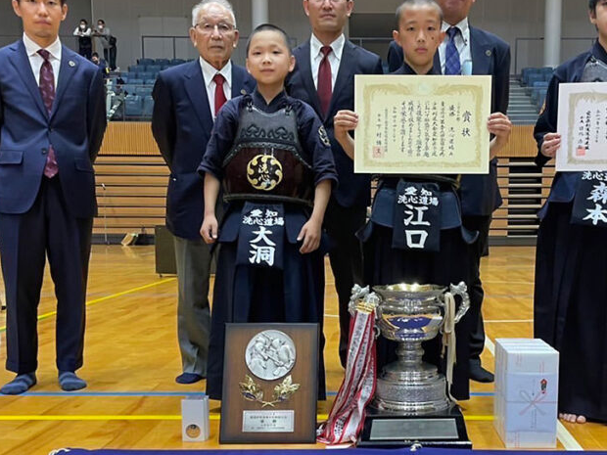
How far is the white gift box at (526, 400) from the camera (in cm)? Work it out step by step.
Edge pixels: (527, 338), (525, 448)
Real size ~ 39.1 cm
Size in the image = sqrt((527 - 525)**2 + (448 - 338)**2) = 110 px
Focal length ~ 630 px
Depth = focal length * real size / size in the image = 630 * 39.1 / 110 = 223.9 cm
